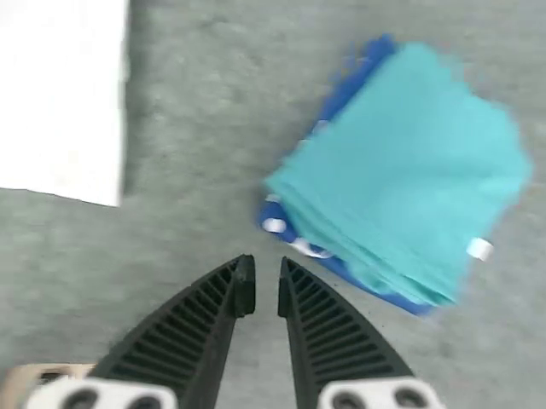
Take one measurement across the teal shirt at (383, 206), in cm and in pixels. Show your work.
True size ~ 16.2 cm
Endpoints: (336, 273), (468, 89)
Size in the image = sqrt((468 - 336)**2 + (273 - 89)**2) = 226 px
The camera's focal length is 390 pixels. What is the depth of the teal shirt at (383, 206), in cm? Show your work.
Distance from the camera = focal length * true size / size in the image = 390 * 16.2 / 226 = 28.0 cm
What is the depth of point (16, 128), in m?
0.246
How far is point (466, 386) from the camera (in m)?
0.335
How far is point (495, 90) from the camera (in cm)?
32.3
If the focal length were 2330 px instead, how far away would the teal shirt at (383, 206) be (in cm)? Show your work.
Distance from the camera = focal length * true size / size in the image = 2330 * 16.2 / 226 = 167.0 cm
